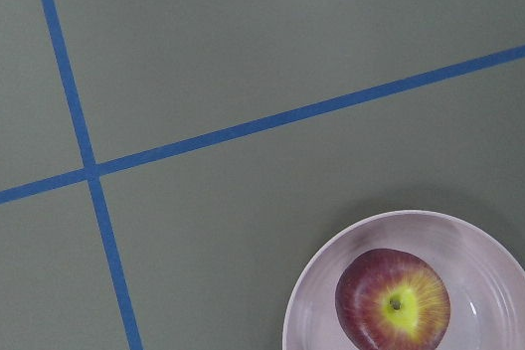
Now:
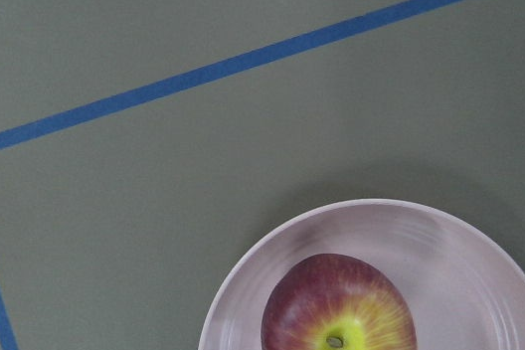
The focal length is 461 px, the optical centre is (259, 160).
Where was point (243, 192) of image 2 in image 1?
[313, 205]
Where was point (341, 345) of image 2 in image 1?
[398, 307]
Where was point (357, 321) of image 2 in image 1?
[411, 289]
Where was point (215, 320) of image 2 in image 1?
[296, 299]
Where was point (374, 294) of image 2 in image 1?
[422, 271]
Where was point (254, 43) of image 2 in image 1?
[323, 96]
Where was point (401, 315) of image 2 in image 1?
[440, 286]
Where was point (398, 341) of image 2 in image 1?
[439, 302]
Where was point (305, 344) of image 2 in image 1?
[376, 304]
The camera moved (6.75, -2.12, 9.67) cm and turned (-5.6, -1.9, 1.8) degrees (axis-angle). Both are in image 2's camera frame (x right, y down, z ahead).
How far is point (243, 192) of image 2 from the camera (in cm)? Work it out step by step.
Match in image 1: (313, 205)
Lens distortion: small
Without the rotation = (313, 205) rotated by (5.6, 1.9, -1.8) degrees = (329, 158)
Parallax in x = 329 - 243 = 86 px
Pixels from centre = 329 - 259 = 70 px
Depth = (focal length * move right - pixels from centre * move ahead) / parallax = (461 * 6.75 - 70 * 9.67) / 86 = (3111.75 - 676.9) / 86 = 2434.85 / 86 = 28.3 cm
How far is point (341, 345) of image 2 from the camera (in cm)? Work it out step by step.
Match in image 1: (398, 307)
Lens distortion: small
Without the rotation = (398, 307) rotated by (5.6, 1.9, -1.8) degrees = (415, 255)
Parallax in y = 255 - 345 = -90 px
Pixels from centre = 255 - 160 = 95 px
Depth = (focal length * move down - pixels from centre * move ahead) / parallax = (461 * (-2.12) - 95 * 9.67) / (-90) = (-977.32 - 918.65) / (-90) = -1895.97 / (-90) = 21.1 cm
